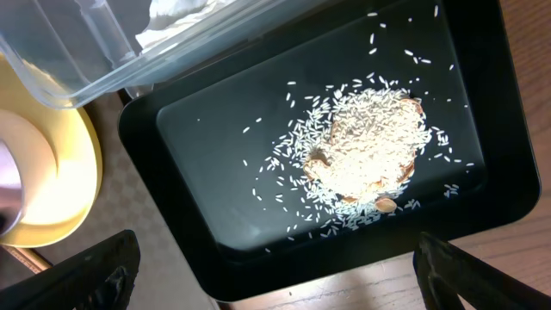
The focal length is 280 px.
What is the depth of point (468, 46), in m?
0.202
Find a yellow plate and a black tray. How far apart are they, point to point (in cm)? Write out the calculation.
Yellow plate: pixel (65, 127), depth ≈ 25.5 cm
Black tray: pixel (182, 124), depth ≈ 24.7 cm
Difference in the image plane ≈ 11.1 cm
Depth difference = 25.5 - 24.7 = 0.8 cm
Straight-line distance = sqrt(difference in the image plane^2 + depth difference^2) = sqrt(11.1^2 + 0.8^2) = 11.1 cm
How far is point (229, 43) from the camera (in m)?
0.199
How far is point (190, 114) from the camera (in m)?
0.244
